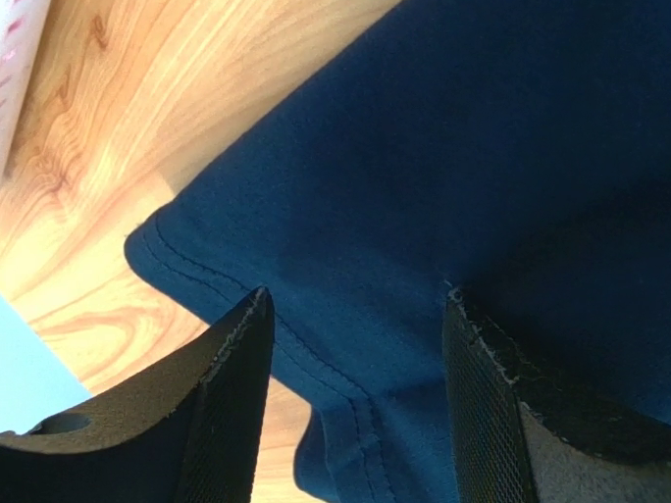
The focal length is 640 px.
the spot at pixel (x=667, y=372) observed depth: 0.12 m.
depth of the spot at pixel (x=125, y=331): 0.25 m.
true distance the spot at pixel (x=192, y=56) to the spot at pixel (x=125, y=331): 0.13 m.
the spot at pixel (x=192, y=56) distance from lens: 0.15 m.
real distance the spot at pixel (x=297, y=10) to the spot at pixel (x=45, y=326): 0.22 m.
measured distance the spot at pixel (x=244, y=226) to the spot at pixel (x=667, y=372): 0.10 m.
